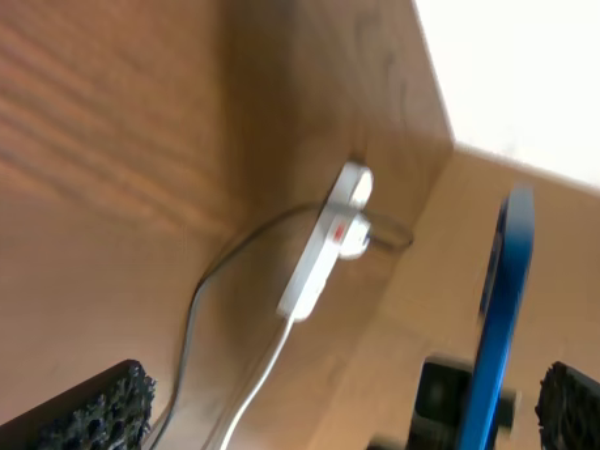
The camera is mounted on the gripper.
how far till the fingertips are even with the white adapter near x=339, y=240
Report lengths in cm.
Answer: 37.8 cm.
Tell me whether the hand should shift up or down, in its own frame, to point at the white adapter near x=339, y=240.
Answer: Down.
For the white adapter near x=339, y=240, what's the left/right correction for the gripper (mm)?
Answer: Left: 12 mm.
